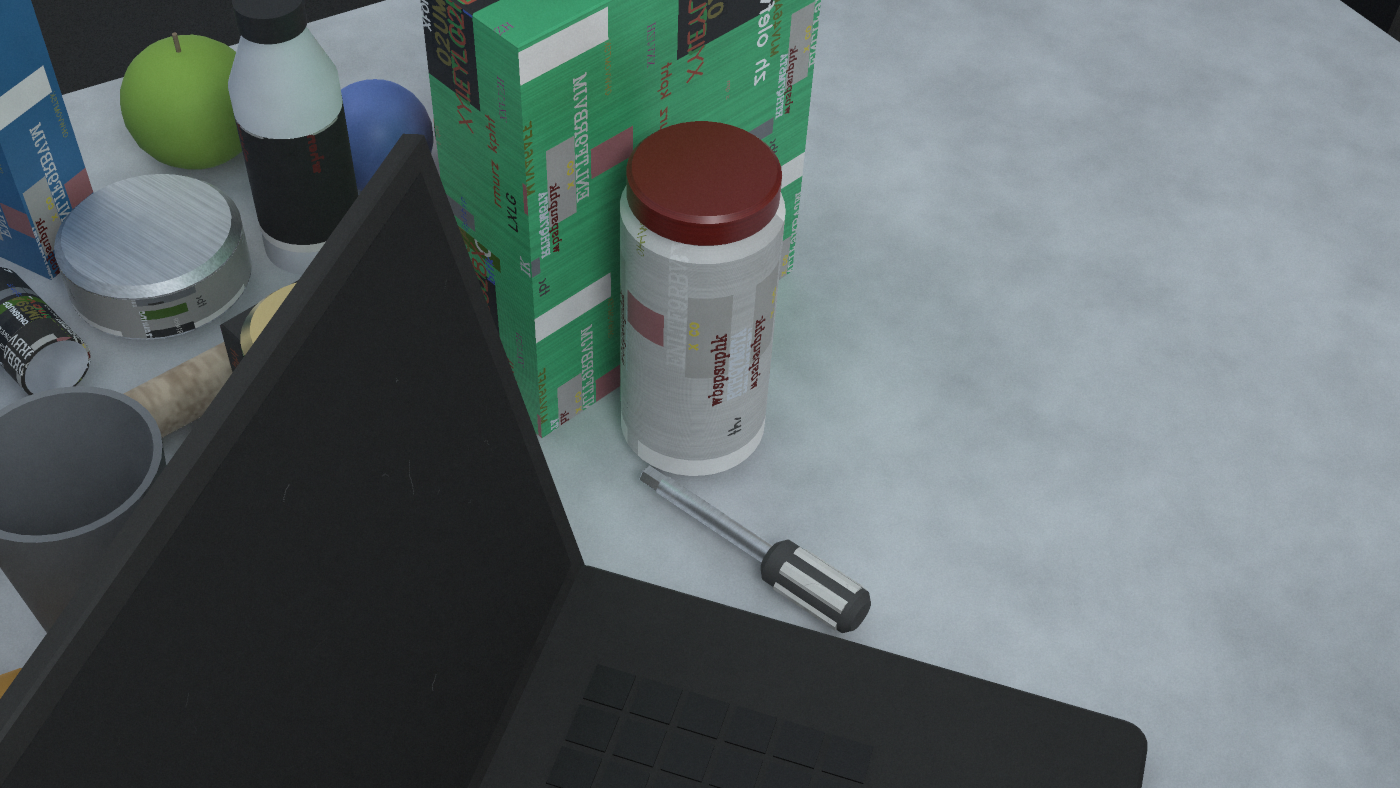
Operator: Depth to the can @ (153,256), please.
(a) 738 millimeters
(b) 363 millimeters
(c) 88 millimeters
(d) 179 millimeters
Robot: (a) 738 millimeters
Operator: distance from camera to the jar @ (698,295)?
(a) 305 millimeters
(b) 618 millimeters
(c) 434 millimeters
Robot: (b) 618 millimeters
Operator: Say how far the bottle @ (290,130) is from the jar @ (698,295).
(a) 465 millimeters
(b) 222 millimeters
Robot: (b) 222 millimeters
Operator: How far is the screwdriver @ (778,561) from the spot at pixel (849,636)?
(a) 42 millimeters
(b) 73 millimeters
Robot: (a) 42 millimeters
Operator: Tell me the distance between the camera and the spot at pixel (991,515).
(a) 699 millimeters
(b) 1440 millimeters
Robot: (a) 699 millimeters
